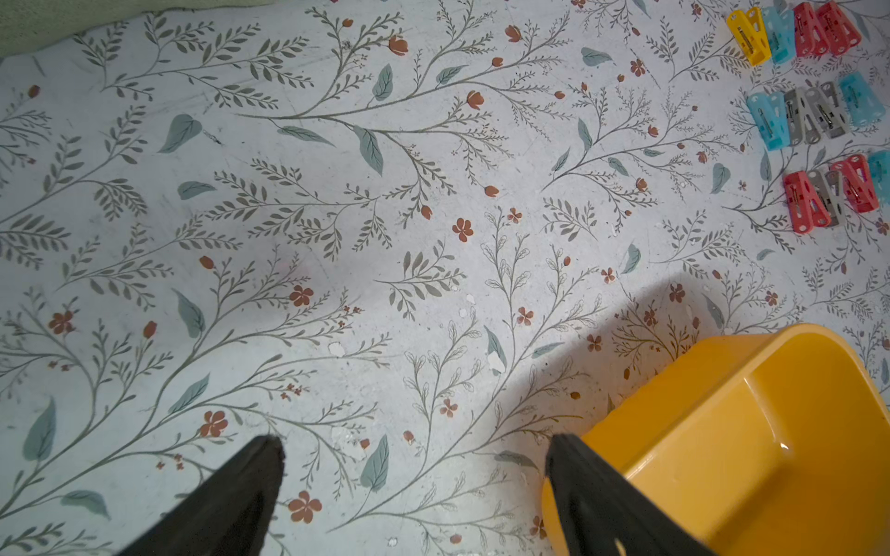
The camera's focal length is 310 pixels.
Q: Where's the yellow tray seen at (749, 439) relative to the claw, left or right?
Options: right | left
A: right
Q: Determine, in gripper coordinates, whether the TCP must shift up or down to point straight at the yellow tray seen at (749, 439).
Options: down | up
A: down
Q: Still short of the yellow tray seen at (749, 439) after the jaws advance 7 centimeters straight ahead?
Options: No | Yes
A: Yes
